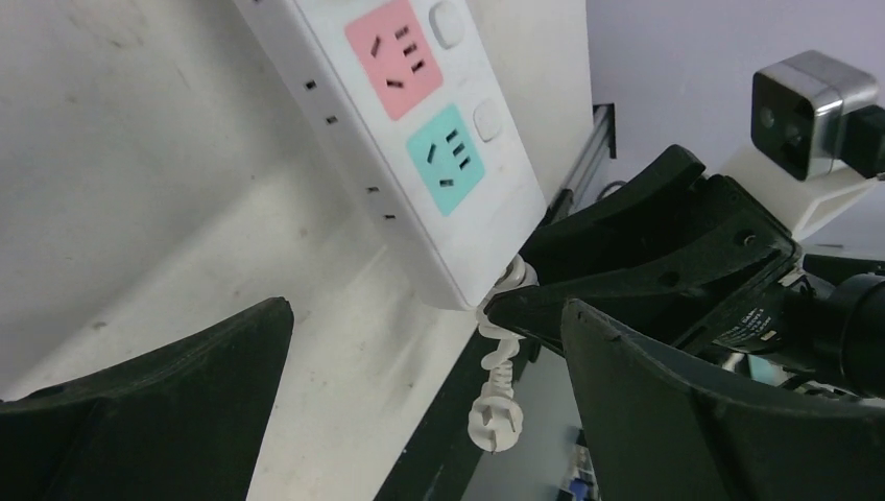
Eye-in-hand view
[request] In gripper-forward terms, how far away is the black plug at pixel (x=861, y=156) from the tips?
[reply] 6.0 cm
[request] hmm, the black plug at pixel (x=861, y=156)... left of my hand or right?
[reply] Right
